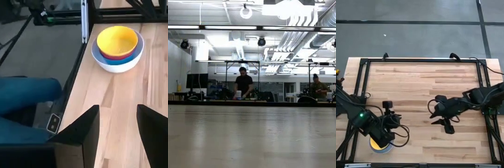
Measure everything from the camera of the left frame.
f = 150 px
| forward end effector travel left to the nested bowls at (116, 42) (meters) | 0.391 |
